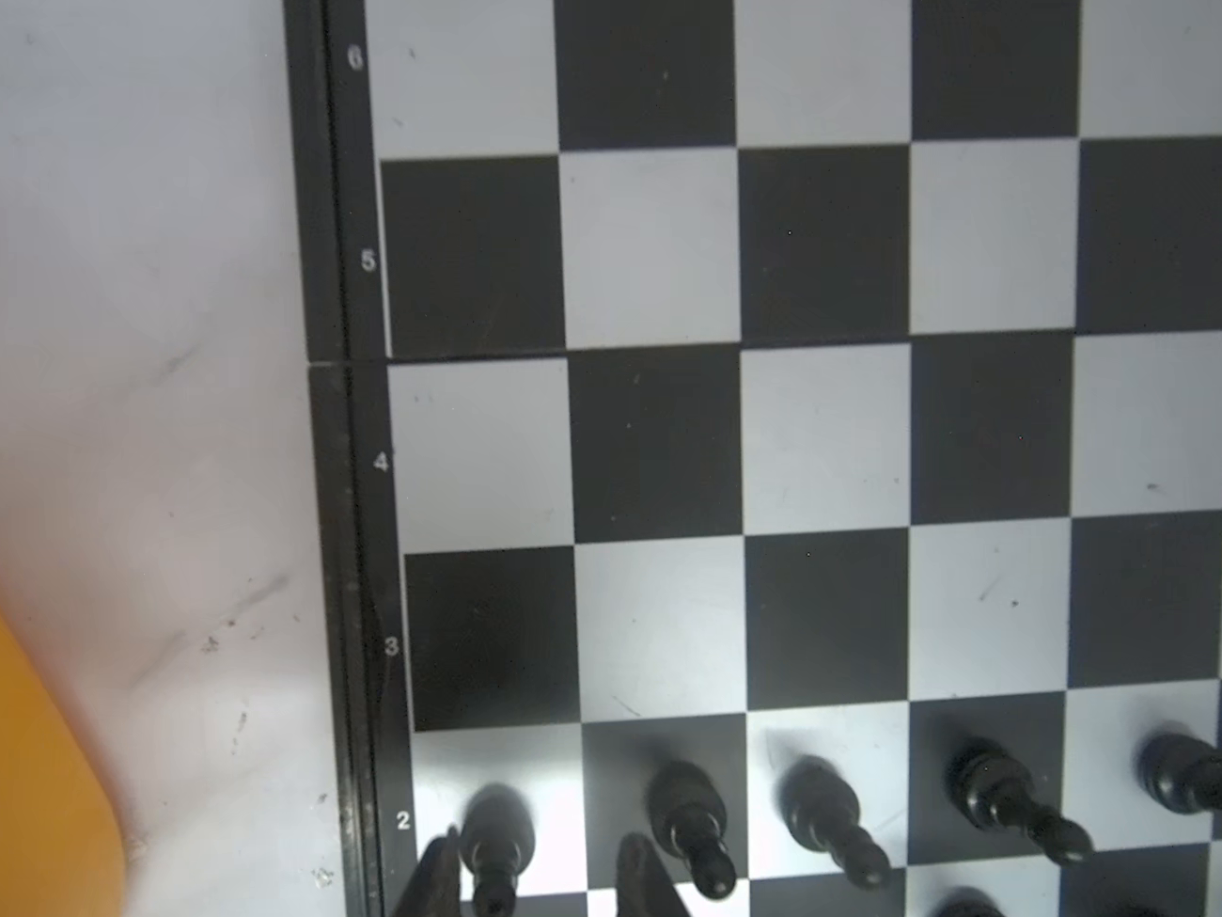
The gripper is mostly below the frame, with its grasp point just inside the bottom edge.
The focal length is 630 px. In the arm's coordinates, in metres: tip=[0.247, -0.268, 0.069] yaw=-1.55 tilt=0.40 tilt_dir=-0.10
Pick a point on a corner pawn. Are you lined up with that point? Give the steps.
Corner pawn: at (496, 830)
Where the gripper would land: (526, 759)
Error right in the image ≈ -0.006 m
Error up in the image ≈ -0.013 m
Image right, in the arm's axes = (cos(yaw), sin(yaw)) = (cos(-1.55), sin(-1.55)) = (0.021, -1.000)
Image up, in the arm's axes = (-sin(yaw), cos(yaw)) = (1.000, 0.021)
Move = error right × image right + error up × image up = -0.006 × (0.021, -1.000) + (-0.013) × (1.000, 0.021) = (-0.013, 0.006) m
Target = tip + move = (0.247, -0.268) + (-0.013, 0.006) = (0.234, -0.262) m
Distance to move = √((-0.013)² + 0.006²) = 0.014 m
Lined up (within 0.02 m)? 0.014 < 0.02, so yes
